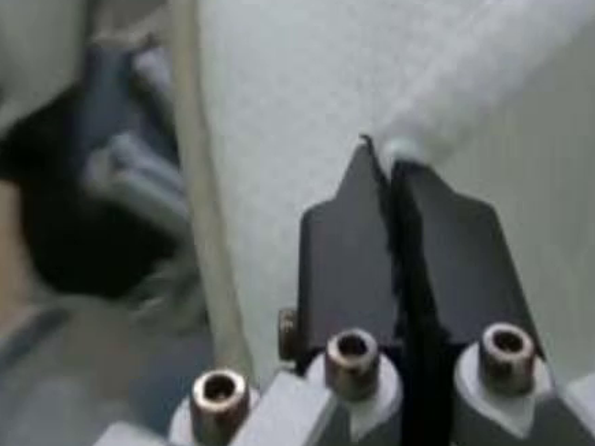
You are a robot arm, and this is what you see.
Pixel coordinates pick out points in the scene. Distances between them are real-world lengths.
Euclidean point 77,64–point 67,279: 4cm
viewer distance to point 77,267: 17cm
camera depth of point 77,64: 17cm
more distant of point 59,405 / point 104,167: point 59,405
